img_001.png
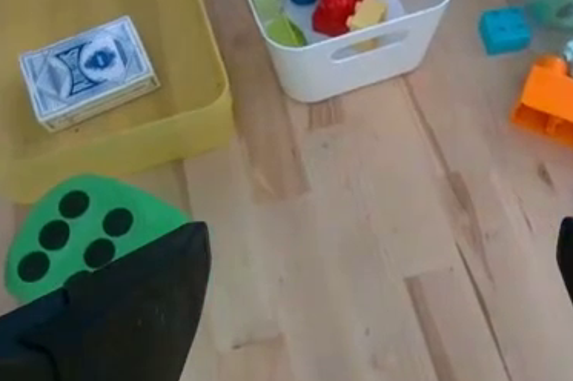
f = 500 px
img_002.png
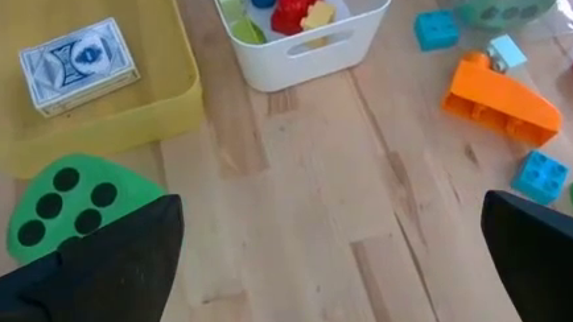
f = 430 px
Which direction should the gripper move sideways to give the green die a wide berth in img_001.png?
right
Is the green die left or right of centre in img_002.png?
left
